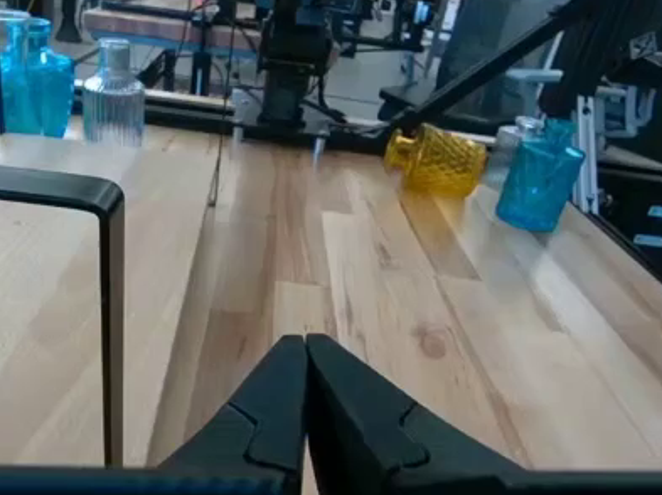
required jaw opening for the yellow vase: 6.8 cm
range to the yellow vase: 61.1 cm
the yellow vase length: 10.9 cm
